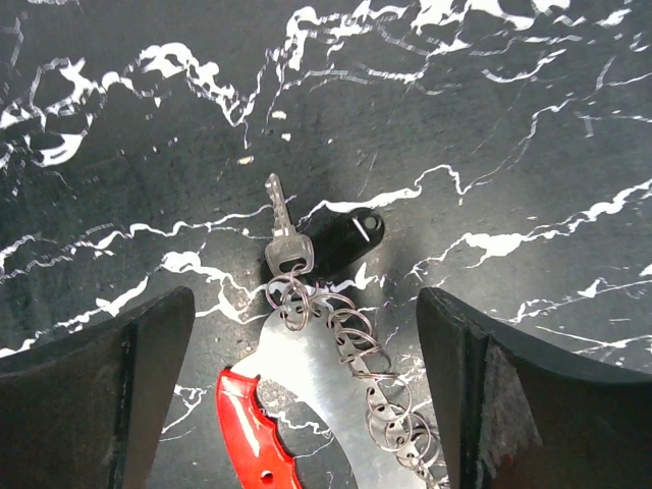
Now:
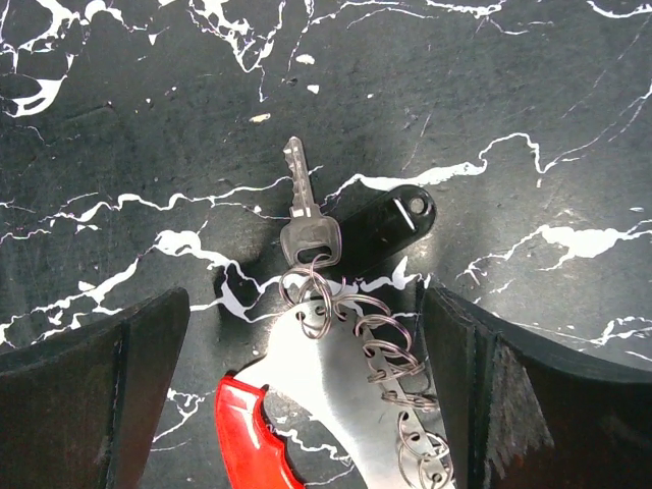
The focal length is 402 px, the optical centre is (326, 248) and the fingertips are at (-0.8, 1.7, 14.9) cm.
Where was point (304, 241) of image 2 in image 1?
[284, 255]
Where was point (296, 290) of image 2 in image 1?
[280, 295]
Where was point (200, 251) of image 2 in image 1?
[200, 267]
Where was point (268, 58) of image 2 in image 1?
[250, 115]
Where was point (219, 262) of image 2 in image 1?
[216, 276]
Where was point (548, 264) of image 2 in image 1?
[472, 262]
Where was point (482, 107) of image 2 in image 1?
[414, 147]
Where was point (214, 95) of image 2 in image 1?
[208, 144]
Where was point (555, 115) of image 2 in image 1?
[468, 151]
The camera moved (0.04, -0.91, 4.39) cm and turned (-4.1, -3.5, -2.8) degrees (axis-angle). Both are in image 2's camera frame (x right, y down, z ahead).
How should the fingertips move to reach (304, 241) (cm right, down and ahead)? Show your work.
Same point in image 1: (284, 255)
Lens distortion: small
Without the rotation = (284, 255) rotated by (4.1, 3.5, 2.8) degrees = (309, 225)
Shift in y = 225 - 241 = -16 px
Pixels from centre = 225 - 248 = -23 px
Depth = (focal length * move down - pixels from centre * move ahead) / shift = (402 * (-0.91) - (-23) * 4.39) / (-16) = (-365.82 - (-100.97)) / (-16) = -264.85 / (-16) = 16.6 cm
Right of the camera = (x - centre x) * depth / focal length = (304 - 326) * 16.6 / 402 = -0.9 cm
Down from the camera = (y - centre y) * depth / focal length = (241 - 248) * 16.6 / 402 = -0.3 cm
From the fingertips = (right, down, depth) - fingertips = (-0.9, -0.3, 16.6) - (-0.8, 1.7, 14.9) = (-0.1, -2.0, 1.7) cm
Would closing now pinch that exact spot? no
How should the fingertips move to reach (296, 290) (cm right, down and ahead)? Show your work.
Same point in image 1: (280, 295)
Lens distortion: small
Without the rotation = (280, 295) rotated by (4.1, 3.5, 2.8) degrees = (303, 264)
Shift in y = 264 - 290 = -26 px
Pixels from centre = 264 - 248 = 16 px
Depth = (focal length * move down - pixels from centre * move ahead) / shift = (402 * (-0.91) - 16 * 4.39) / (-26) = (-365.82 - 70.24) / (-26) = -436.06 / (-26) = 16.8 cm
Right of the camera = (x - centre x) * depth / focal length = (296 - 326) * 16.8 / 402 = -1.3 cm
Down from the camera = (y - centre y) * depth / focal length = (290 - 248) * 16.8 / 402 = 1.8 cm
From the fingertips = (right, down, depth) - fingertips = (-1.3, 1.8, 16.8) - (-0.8, 1.7, 14.9) = (-0.5, 0.1, 1.9) cm
Would closing now pinch that exact spot? maybe
